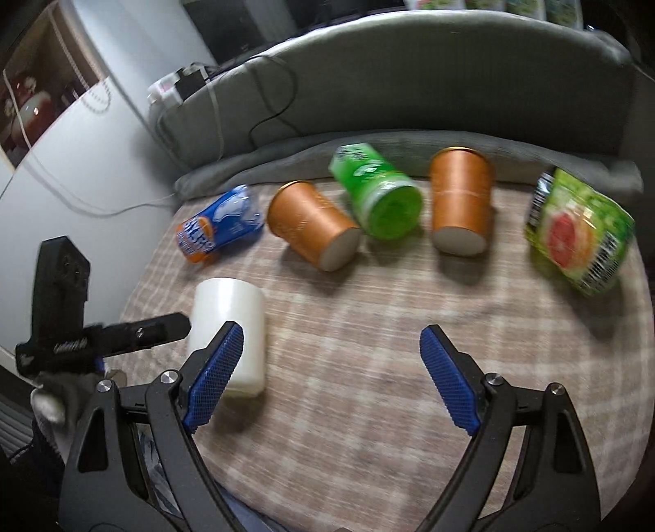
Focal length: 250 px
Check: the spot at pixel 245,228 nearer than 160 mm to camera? No
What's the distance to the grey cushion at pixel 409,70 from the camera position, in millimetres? 213 mm
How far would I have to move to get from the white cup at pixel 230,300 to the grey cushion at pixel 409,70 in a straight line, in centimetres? 30.2 cm
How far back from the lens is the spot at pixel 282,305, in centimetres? 25.5 cm
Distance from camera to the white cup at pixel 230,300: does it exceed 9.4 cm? Yes
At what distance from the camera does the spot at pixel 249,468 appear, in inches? 6.3 in
